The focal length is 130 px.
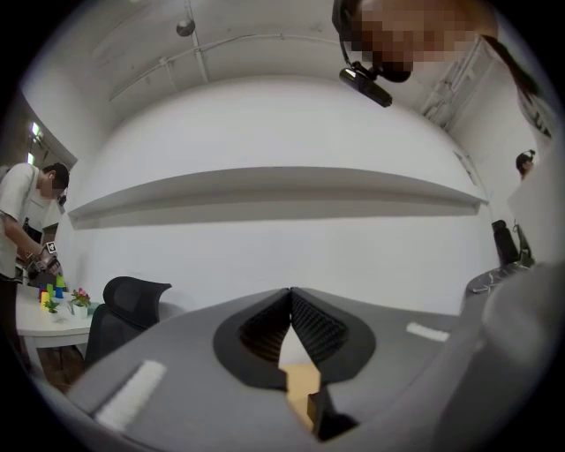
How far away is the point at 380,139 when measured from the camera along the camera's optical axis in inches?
24.55

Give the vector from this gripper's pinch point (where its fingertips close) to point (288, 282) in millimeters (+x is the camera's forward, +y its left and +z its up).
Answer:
(392, -7, -173)

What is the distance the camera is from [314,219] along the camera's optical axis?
23.62 inches

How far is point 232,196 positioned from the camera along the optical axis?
24.49 inches

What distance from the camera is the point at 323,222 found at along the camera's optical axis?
597 millimetres

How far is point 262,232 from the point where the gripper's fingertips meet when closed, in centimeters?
47.0

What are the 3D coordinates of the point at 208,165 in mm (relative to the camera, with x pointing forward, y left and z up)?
(478, 312, 245)

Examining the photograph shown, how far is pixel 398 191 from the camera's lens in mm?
655

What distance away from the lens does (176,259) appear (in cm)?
50.5

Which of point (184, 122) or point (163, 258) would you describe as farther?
point (184, 122)

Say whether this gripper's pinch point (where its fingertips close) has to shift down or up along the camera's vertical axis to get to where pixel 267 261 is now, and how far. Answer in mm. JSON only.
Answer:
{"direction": "down", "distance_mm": 97}

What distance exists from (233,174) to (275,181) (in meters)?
0.184

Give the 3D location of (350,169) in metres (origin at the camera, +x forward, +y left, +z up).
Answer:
(0.505, -0.277, 0.237)

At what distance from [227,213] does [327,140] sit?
595 millimetres

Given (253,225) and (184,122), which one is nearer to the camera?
(253,225)

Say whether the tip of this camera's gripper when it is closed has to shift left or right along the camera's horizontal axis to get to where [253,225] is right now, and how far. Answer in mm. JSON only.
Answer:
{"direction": "left", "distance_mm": 143}

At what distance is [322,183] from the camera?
598 mm

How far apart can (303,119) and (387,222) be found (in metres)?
0.735

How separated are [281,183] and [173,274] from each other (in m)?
0.652

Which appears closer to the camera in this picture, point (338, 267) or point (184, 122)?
point (338, 267)

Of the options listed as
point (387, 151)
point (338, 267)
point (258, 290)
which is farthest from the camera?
point (387, 151)

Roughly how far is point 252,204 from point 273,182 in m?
0.143

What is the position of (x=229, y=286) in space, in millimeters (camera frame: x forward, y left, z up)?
(484, 219, -248)

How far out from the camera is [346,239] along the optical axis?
0.573m

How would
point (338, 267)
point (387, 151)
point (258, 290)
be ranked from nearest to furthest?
point (258, 290) → point (338, 267) → point (387, 151)

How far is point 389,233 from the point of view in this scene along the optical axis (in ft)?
1.943

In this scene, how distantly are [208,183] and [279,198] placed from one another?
0.335 meters
